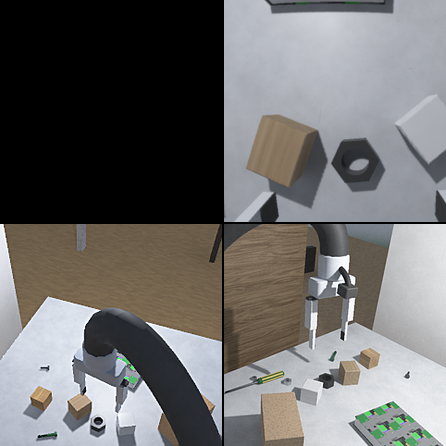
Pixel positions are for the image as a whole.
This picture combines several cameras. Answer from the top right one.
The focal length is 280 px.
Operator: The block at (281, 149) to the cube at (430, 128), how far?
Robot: 12.6 centimetres
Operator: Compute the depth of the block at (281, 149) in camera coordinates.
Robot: 23.4 centimetres
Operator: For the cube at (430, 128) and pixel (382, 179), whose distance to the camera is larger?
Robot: pixel (382, 179)
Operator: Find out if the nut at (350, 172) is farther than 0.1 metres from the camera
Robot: yes
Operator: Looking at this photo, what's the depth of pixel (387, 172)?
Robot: 26.9 centimetres
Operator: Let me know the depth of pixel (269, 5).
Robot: 28.4 centimetres
